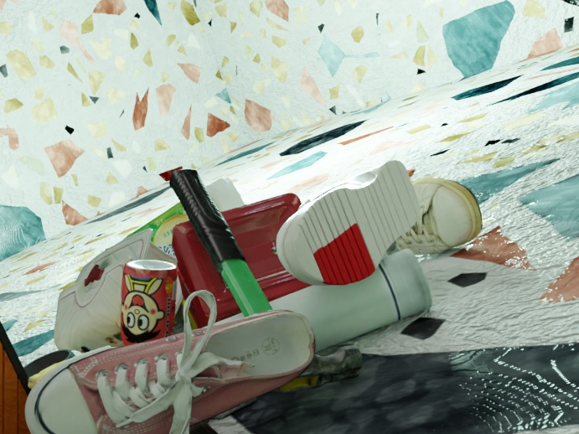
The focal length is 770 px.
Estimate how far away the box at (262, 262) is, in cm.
87.9
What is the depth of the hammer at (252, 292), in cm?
76.4
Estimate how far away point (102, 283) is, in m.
0.975
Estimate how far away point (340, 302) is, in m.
0.746
